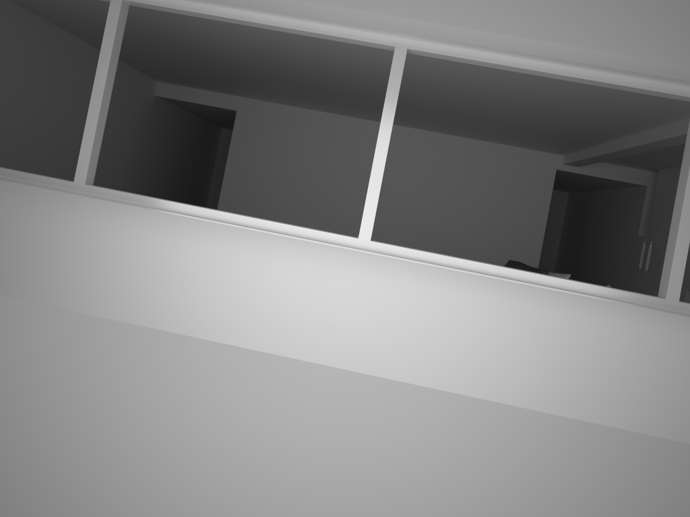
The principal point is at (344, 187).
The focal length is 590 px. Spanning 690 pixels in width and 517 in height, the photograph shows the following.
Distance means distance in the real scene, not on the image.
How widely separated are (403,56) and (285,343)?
2131 mm

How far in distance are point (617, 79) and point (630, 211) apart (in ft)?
22.0

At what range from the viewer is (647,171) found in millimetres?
9231

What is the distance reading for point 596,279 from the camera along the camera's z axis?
10.6 meters

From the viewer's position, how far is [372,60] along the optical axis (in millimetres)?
5602

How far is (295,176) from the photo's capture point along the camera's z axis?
379 inches

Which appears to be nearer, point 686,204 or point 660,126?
point 686,204

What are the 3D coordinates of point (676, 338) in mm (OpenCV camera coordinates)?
(2221, 1013, 3979)

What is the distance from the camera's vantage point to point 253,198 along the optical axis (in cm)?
966

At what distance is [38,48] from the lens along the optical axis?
6562 millimetres

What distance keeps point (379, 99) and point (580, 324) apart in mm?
4224

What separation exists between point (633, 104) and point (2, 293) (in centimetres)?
541

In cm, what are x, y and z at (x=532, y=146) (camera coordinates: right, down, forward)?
(285, -62, 901)

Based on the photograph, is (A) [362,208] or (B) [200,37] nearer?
(B) [200,37]

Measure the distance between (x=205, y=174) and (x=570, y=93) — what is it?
9.43 meters

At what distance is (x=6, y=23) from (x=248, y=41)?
2504 mm

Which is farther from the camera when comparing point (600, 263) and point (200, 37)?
point (600, 263)

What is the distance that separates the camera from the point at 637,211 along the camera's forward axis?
30.9ft

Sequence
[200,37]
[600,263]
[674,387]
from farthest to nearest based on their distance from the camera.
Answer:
1. [600,263]
2. [200,37]
3. [674,387]

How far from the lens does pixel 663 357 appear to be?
157 inches

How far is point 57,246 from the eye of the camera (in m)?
4.30

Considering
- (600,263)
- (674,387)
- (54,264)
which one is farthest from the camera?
(600,263)

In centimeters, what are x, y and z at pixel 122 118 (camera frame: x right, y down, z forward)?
(-332, -102, 886)
